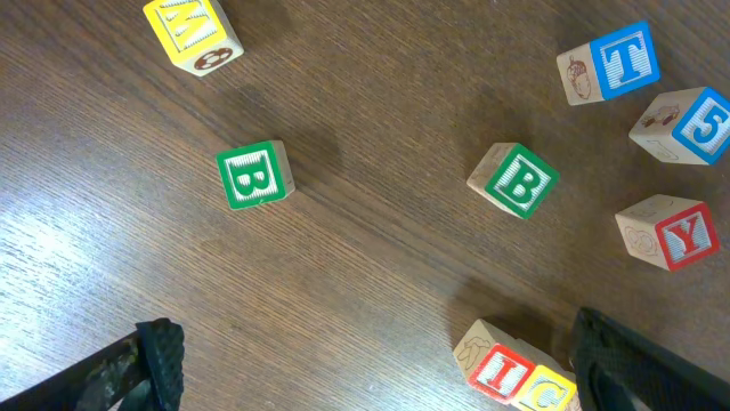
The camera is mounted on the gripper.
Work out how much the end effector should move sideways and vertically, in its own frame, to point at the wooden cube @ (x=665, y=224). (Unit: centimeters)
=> right by 16.4 cm, down by 2.4 cm
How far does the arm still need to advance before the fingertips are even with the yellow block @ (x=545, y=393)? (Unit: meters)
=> ~0.073 m
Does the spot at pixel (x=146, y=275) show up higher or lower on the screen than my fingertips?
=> higher
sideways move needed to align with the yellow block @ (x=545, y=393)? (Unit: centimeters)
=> right by 10.6 cm
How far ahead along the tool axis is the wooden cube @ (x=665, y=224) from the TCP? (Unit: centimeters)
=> ~10.4 cm
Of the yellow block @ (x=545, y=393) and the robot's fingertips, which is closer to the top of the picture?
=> the robot's fingertips
